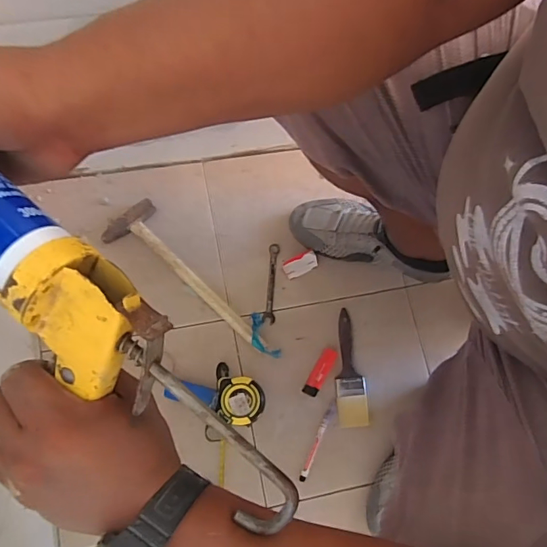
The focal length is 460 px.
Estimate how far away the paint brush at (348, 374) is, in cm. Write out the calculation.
Edge pixels: (342, 307), (354, 427)
Real span parallel to the image plane: about 19.2 cm
Span in the image = sqrt((354 - 342)^2 + (427 - 307)^2) = 121 px
Depth = focal length * real span / span in the image = 460 * 19.2 / 121 = 73.0 cm
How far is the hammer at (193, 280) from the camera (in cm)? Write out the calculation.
Edge pixels: (104, 230), (281, 353)
Real span parallel to the image plane: about 34.5 cm
Span in the image = sqrt((281 - 104)^2 + (353 - 230)^2) = 216 px
Depth = focal length * real span / span in the image = 460 * 34.5 / 216 = 73.5 cm
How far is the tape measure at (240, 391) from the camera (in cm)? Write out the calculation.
Edge pixels: (225, 363), (225, 421)
Real span parallel to the image plane: about 8.7 cm
Span in the image = 421 - 363 = 58 px
Depth = focal length * real span / span in the image = 460 * 8.7 / 58 = 69.0 cm
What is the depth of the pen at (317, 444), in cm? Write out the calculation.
Edge pixels: (335, 402), (299, 481)
Real span parallel to the image plane: about 13.5 cm
Span in the image = sqrt((335 - 299)^2 + (481 - 402)^2) = 87 px
Depth = focal length * real span / span in the image = 460 * 13.5 / 87 = 71.4 cm
